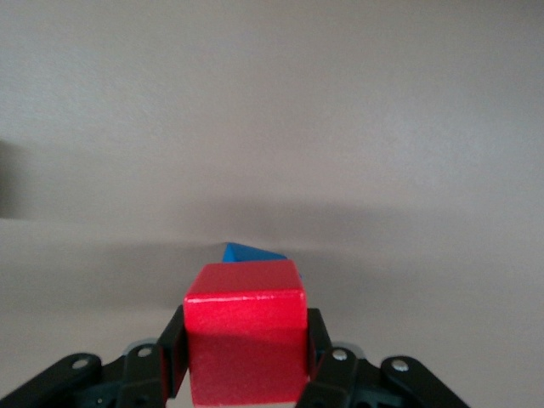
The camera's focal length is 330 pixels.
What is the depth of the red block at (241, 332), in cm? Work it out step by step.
Actual size: about 4.9 cm
Endpoints: (188, 336), (306, 329)
Size in pixels = sqrt((306 - 188)^2 + (336 - 329)^2) = 118 px
Distance from the camera = focal length * actual size / size in pixels = 330 * 4.9 / 118 = 13.7 cm
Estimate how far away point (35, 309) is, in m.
0.240
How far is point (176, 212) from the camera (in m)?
0.250
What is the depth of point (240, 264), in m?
0.178
